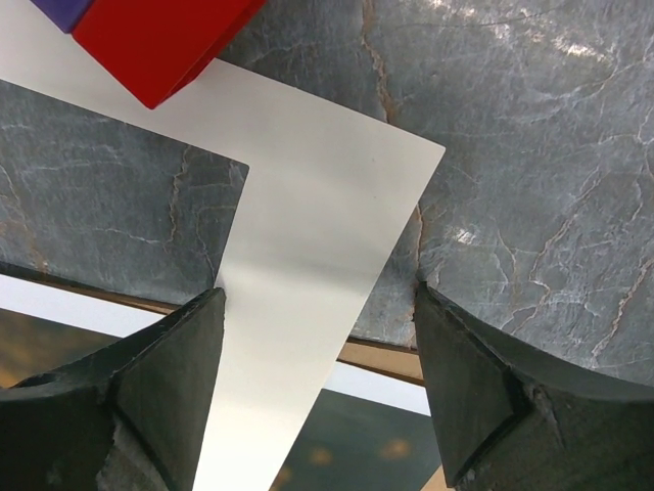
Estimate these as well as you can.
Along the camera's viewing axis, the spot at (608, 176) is 129 mm out.
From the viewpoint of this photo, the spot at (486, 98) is 118 mm away.
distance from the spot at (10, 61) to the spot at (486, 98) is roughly 125 mm
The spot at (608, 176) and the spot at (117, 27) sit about 132 mm from each other.
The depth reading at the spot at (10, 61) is 113 mm.
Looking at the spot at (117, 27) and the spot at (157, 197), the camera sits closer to the spot at (117, 27).
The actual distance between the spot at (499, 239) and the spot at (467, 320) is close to 42 mm.
